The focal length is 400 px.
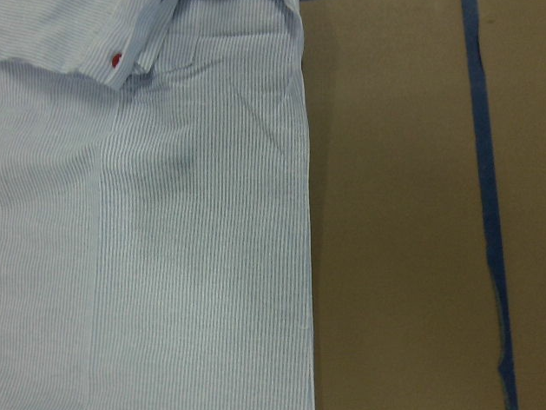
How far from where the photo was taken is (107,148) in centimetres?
29.2

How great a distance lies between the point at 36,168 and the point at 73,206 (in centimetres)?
4.3

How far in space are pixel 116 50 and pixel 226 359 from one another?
23.2cm

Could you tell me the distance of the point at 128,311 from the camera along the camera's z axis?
0.281 meters

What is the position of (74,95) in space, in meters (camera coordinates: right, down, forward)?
(-0.149, -0.082, 0.300)

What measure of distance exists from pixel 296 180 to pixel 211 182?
0.194 ft

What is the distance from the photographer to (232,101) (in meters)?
0.279

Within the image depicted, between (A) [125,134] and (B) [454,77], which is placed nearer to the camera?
(B) [454,77]

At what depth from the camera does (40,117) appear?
304 mm

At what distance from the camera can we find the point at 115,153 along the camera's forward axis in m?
0.290

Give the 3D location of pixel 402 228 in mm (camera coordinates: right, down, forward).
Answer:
(83, 15, 257)

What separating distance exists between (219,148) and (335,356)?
15.8cm

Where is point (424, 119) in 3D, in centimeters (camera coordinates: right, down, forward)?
(9.8, -5.5, 25.9)

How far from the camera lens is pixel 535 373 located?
23.9 centimetres

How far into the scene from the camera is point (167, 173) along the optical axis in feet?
0.926

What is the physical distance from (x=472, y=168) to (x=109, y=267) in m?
0.254

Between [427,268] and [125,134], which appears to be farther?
[125,134]

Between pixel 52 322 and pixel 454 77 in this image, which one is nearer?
pixel 454 77

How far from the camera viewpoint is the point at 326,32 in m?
0.273

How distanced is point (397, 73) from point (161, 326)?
9.16 inches

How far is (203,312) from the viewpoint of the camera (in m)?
0.273
